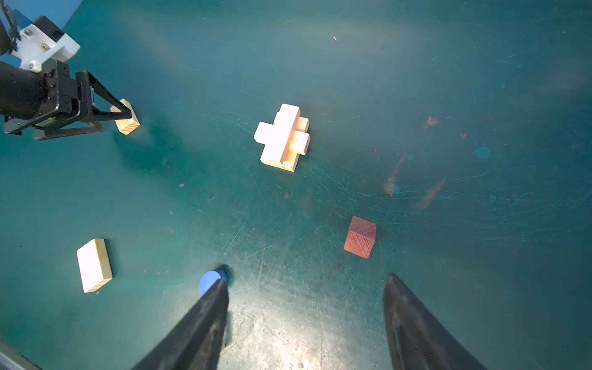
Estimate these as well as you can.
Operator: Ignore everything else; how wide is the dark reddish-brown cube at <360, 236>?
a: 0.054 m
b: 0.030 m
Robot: b
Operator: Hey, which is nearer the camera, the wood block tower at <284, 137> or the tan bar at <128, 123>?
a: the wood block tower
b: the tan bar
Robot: a
